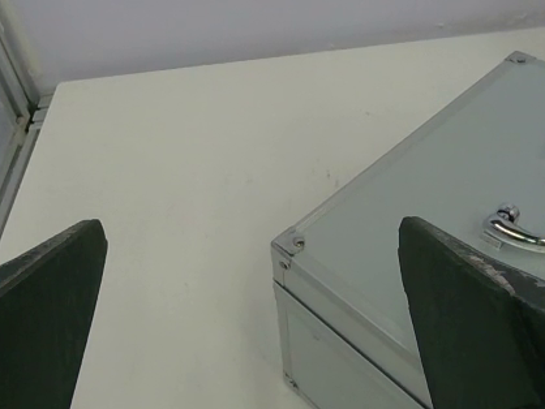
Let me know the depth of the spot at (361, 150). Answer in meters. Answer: 0.537 m.
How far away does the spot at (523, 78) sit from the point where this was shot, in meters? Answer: 0.337 m.
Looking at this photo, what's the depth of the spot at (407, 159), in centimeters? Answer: 29.1 cm.
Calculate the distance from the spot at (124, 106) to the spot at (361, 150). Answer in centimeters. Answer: 30.2 cm.
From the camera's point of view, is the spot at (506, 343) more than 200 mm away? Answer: No.
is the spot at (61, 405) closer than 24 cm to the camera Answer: Yes.
